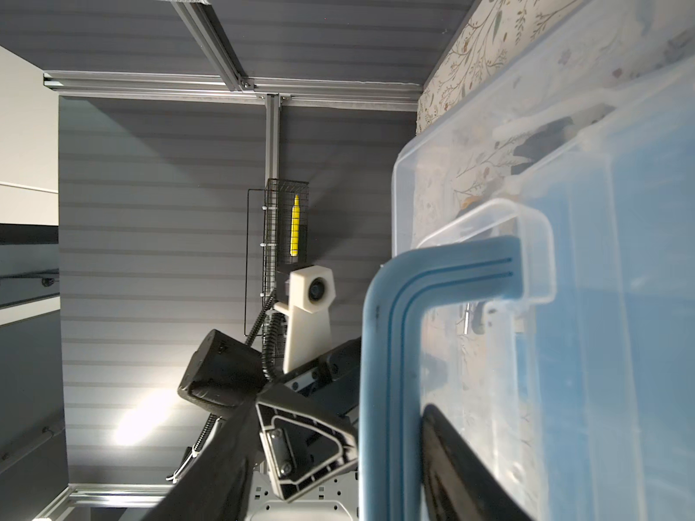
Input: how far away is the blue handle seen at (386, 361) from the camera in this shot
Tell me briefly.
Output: I'd say 8.7cm.
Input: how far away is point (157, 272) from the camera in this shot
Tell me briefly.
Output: I'd say 75.9cm.
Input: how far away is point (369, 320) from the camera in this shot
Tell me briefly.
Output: I'd say 9.0cm.
